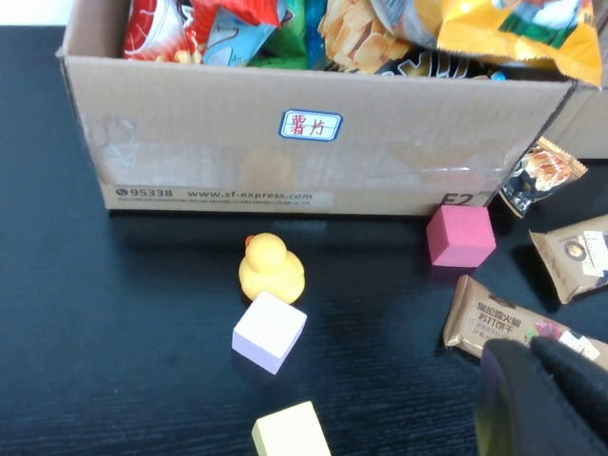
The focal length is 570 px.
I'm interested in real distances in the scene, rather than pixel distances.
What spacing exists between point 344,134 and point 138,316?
19.3 cm

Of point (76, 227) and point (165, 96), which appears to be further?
point (76, 227)

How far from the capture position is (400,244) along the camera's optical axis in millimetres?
474

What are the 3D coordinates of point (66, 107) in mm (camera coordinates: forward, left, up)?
(500, 203, 111)

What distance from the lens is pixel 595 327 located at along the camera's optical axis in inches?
18.03

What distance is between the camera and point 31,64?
20.50 inches

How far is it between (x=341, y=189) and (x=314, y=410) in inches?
6.54

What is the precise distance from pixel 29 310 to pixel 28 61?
9.79 inches

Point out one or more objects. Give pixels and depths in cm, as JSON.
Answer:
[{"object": "brown snack bar", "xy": [494, 323], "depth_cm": 42.9}]

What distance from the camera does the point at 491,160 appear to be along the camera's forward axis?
426mm

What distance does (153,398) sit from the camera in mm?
379

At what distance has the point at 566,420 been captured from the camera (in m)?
0.081

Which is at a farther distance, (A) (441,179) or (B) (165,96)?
(A) (441,179)

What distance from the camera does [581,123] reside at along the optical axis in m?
0.493

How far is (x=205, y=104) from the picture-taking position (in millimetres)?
353

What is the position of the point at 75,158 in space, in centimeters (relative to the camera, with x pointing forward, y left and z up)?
(47.4, 18.5, 6.4)

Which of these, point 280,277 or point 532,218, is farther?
point 532,218
